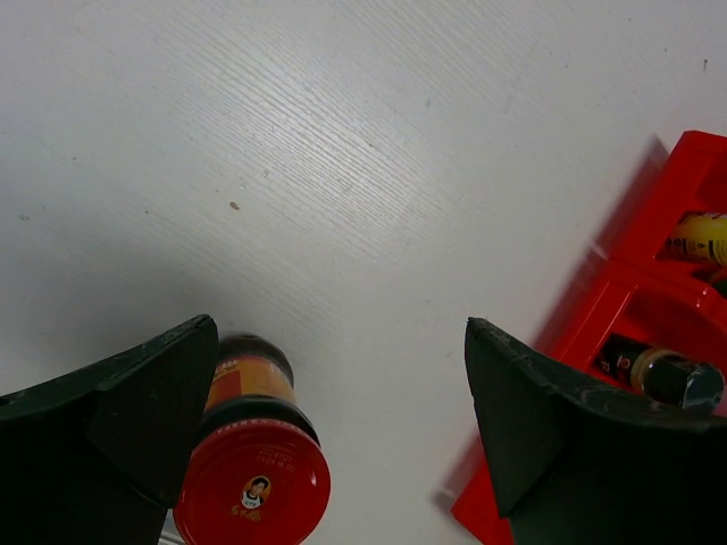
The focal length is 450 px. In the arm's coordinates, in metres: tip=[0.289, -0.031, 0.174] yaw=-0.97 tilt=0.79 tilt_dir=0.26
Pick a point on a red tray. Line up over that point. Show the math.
Red tray: pixel (648, 298)
Where the gripper would land: (271, 266)
Gap right in the picture: about 0.280 m
Gap up in the picture: about -0.028 m
Picture right, in the arm's axes = (cos(yaw), sin(yaw)) = (cos(-0.97), sin(-0.97)) = (0.565, -0.825)
Picture up, in the arm's axes = (-sin(yaw), cos(yaw)) = (0.825, 0.565)
Move = gap right * picture right + gap up * picture up = 0.280 * (0.565, -0.825) + (-0.028) * (0.825, 0.565) = (0.135, -0.247) m
New position = tip + move = (0.289, -0.031) + (0.135, -0.247) = (0.424, -0.278) m
Length of the move = sqrt(0.135^2 + (-0.247)^2) = 0.281 m
Lined up to begin with (within 0.02 m)? 0.281 >= 0.02, so no
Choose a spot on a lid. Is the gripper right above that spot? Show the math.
Lid: pixel (256, 488)
Where the gripper would land: (271, 266)
Gap right in the picture: about -0.025 m
Gap up in the picture: about -0.076 m
Picture right, in the arm's axes = (cos(yaw), sin(yaw)) = (cos(-0.97), sin(-0.97)) = (0.565, -0.825)
Picture up, in the arm's axes = (-sin(yaw), cos(yaw)) = (0.825, 0.565)
Move = gap right * picture right + gap up * picture up = -0.025 * (0.565, -0.825) + (-0.076) * (0.825, 0.565) = (-0.077, -0.022) m
New position = tip + move = (0.289, -0.031) + (-0.077, -0.022) = (0.212, -0.053) m
Length of the move = sqrt((-0.077)^2 + (-0.022)^2) = 0.080 m
Lined up (within 0.02 m)? 0.080 >= 0.02, so no
